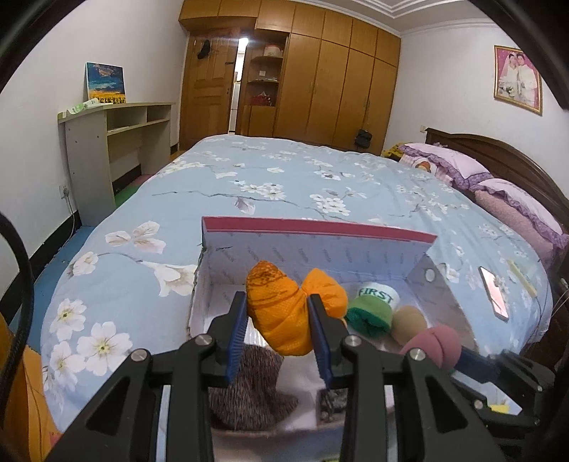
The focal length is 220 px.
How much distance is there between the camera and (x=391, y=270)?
26.2cm

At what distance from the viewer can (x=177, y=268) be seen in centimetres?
24.5

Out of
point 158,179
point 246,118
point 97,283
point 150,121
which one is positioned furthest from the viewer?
point 246,118

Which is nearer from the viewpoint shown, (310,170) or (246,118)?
(310,170)

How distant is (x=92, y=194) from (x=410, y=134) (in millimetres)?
3210

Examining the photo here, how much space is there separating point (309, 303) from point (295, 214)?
0.303 metres

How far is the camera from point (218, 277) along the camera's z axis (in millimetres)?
235

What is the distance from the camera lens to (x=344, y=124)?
2525mm

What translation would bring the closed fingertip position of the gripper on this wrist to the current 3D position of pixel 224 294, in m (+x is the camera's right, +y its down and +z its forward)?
(-0.056, 0.021, 0.100)

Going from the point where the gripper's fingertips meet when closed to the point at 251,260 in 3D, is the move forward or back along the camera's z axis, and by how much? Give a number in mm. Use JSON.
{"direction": "forward", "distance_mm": 93}

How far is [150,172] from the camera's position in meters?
1.889

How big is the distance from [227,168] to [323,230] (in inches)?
18.40

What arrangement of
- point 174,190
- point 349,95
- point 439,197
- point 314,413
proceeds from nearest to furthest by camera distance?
1. point 314,413
2. point 174,190
3. point 439,197
4. point 349,95

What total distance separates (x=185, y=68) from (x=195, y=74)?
0.248 metres

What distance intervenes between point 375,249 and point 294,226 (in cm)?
10.3

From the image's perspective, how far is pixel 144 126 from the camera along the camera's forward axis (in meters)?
1.594

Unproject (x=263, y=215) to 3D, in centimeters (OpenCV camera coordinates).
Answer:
(-2.1, -4.9, 37.7)

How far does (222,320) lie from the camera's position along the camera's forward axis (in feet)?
0.304

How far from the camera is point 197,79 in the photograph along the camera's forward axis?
2331 millimetres

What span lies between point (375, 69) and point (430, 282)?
326.0cm

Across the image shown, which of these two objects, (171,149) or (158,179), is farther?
(171,149)

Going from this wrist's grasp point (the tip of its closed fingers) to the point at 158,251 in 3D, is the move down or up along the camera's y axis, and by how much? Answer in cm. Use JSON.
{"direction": "up", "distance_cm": 2.4}

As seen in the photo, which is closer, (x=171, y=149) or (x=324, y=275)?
(x=324, y=275)

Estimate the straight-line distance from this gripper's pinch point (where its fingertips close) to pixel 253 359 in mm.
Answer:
50

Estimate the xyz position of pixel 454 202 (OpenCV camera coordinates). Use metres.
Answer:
(0.892, -0.205, 0.801)

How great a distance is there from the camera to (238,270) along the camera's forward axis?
0.757 feet

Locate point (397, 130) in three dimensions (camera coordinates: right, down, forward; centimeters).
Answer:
(166.1, -153.9, 232.8)
